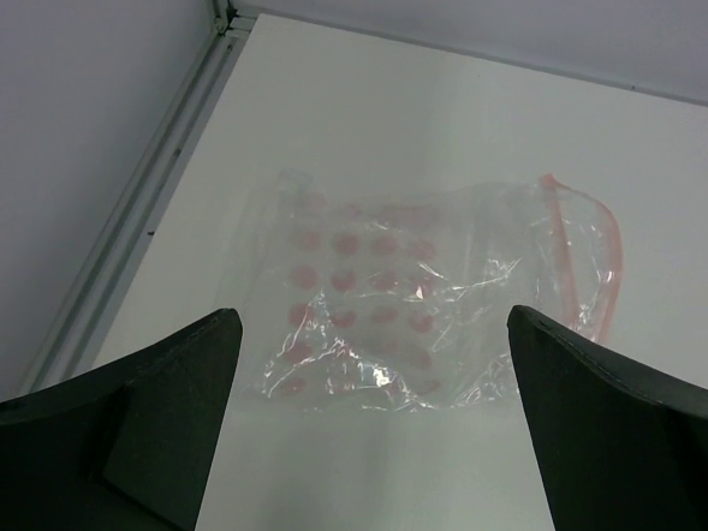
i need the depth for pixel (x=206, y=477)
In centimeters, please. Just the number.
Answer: 12.4
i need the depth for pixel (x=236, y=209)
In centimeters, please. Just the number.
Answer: 52.0
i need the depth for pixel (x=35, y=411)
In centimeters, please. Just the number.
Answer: 7.1
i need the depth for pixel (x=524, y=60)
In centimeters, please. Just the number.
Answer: 67.4
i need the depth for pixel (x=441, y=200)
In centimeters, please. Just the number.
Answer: 54.0
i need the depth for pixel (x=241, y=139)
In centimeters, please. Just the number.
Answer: 56.6
